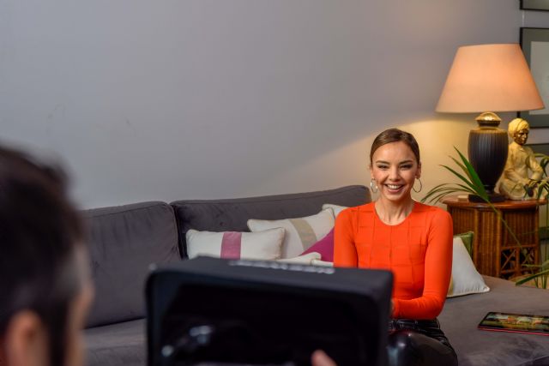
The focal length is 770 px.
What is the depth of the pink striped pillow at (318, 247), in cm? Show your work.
Opposite edges: (331, 229), (331, 262)
Real size ~ 12.7 cm
Apparent size = 262 - 229 = 33 px
Depth = focal length * real size / apparent size = 770 * 12.7 / 33 = 296.3 cm
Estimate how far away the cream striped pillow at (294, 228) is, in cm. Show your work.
Opposite edges: (248, 229), (334, 218)
Real size ~ 33.7 cm
Apparent size = sqrt((334 - 248)**2 + (229 - 218)**2) = 87 px
Depth = focal length * real size / apparent size = 770 * 33.7 / 87 = 298.3 cm
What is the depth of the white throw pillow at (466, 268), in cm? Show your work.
Opposite edges: (458, 236), (458, 296)
Real size ~ 24.4 cm
Apparent size = 296 - 236 = 60 px
Depth = focal length * real size / apparent size = 770 * 24.4 / 60 = 313.1 cm
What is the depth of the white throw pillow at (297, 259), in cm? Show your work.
Opposite edges: (278, 261), (318, 252)
Real size ~ 15.2 cm
Apparent size = sqrt((318 - 278)**2 + (261 - 252)**2) = 41 px
Depth = focal length * real size / apparent size = 770 * 15.2 / 41 = 285.5 cm
